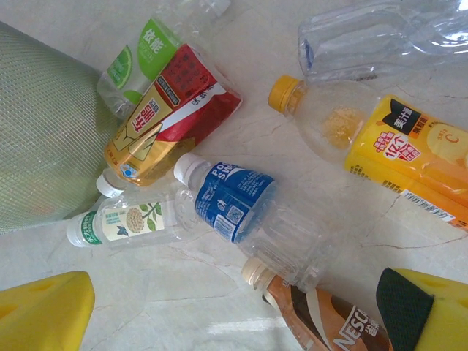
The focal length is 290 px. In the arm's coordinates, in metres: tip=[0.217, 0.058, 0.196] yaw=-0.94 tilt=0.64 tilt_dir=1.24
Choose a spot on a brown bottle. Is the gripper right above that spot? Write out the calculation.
Brown bottle: pixel (324, 322)
Going straight down, the gripper lands at: (313, 223)
Gap right in the picture ≈ 0.011 m
Gap up in the picture ≈ -0.069 m
Picture right, in the arm's axes = (cos(yaw), sin(yaw)) = (cos(-0.94), sin(-0.94)) = (0.590, -0.808)
Picture up, in the arm's axes = (-sin(yaw), cos(yaw)) = (0.808, 0.590)
Move = gap right * picture right + gap up * picture up = 0.011 * (0.590, -0.808) + (-0.069) * (0.808, 0.590) = (-0.049, -0.050) m
New position = tip + move = (0.217, 0.058) + (-0.049, -0.050) = (0.168, 0.008) m
Distance to move = sqrt((-0.049)^2 + (-0.050)^2) = 0.070 m
Lined up (within 0.02 m)? 0.070 >= 0.02, so no
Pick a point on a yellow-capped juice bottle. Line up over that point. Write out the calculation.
Yellow-capped juice bottle: pixel (384, 140)
Going straight down, the gripper lands at: (313, 223)
Gap right in the picture ≈ 0.055 m
Gap up in the picture ≈ 0.063 m
Picture right, in the arm's axes = (cos(yaw), sin(yaw)) = (cos(-0.94), sin(-0.94)) = (0.590, -0.808)
Picture up, in the arm's axes = (-sin(yaw), cos(yaw)) = (0.808, 0.590)
Move = gap right * picture right + gap up * picture up = 0.055 * (0.590, -0.808) + 0.063 * (0.808, 0.590) = (0.083, -0.007) m
New position = tip + move = (0.217, 0.058) + (0.083, -0.007) = (0.300, 0.051) m
Distance to move = sqrt(0.083^2 + (-0.007)^2) = 0.083 m
Lined up before moving (within 0.02 m)? 0.083 >= 0.02, so no
